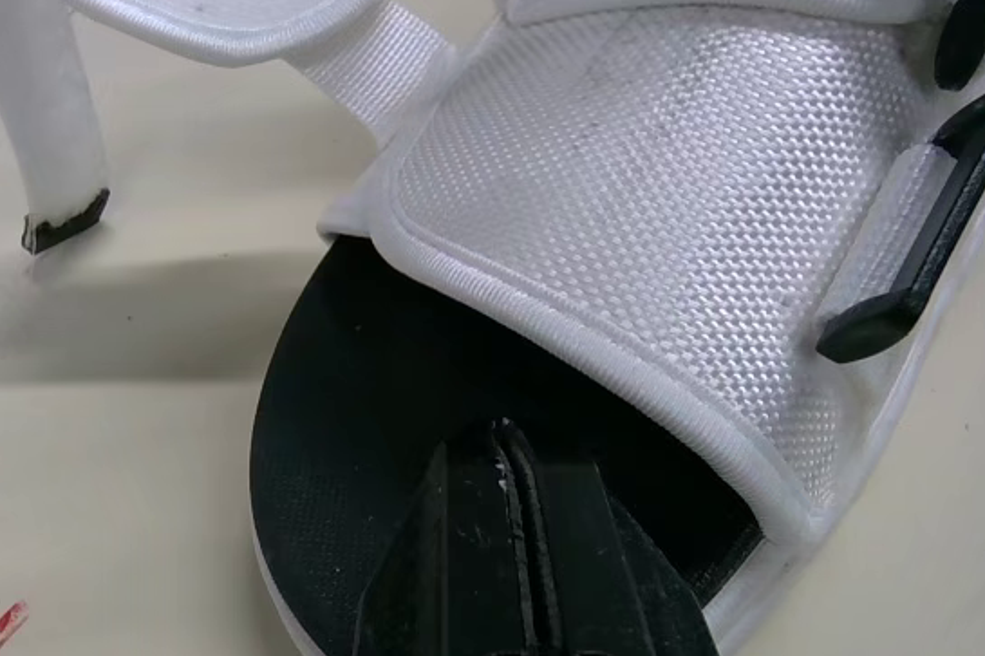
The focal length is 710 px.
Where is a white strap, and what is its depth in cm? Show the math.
Location: (371, 64)
Endpoints: (336, 100), (414, 14)
Span in pixels = sqrt((414 - 336)^2 + (100 - 14)^2) = 116 px
Real span: about 2.3 cm
Distance = focal length * real span / span in pixels = 710 * 2.3 / 116 = 14.1 cm
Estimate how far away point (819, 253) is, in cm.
8.5
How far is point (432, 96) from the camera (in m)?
0.124
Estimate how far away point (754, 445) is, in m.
0.082
